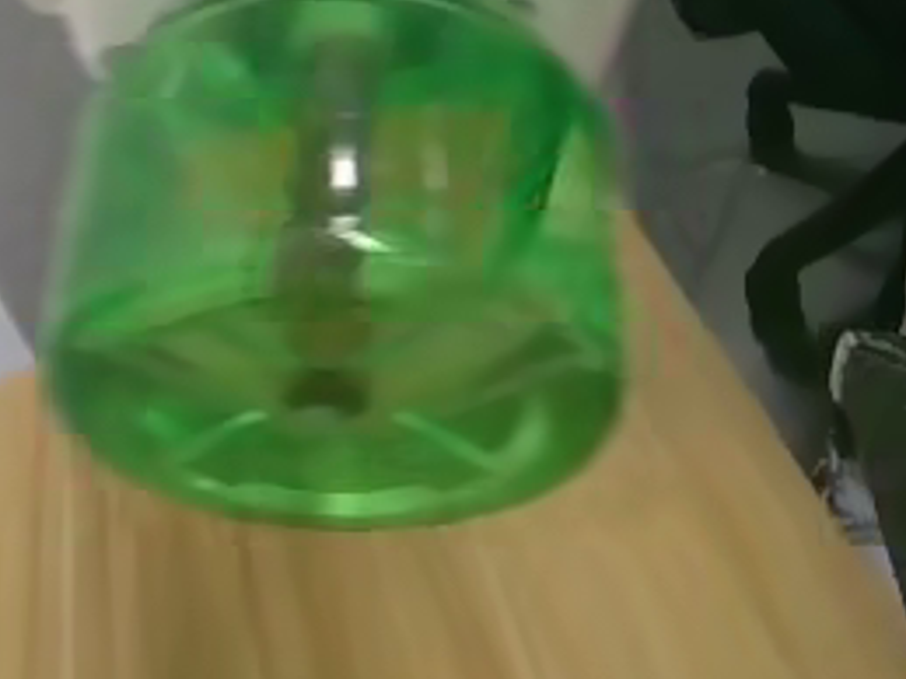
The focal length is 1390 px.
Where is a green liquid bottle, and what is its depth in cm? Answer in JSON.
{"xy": [334, 299], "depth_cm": 9.7}
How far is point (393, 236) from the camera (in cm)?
9.6
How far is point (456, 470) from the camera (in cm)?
11.3
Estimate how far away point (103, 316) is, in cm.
10.1
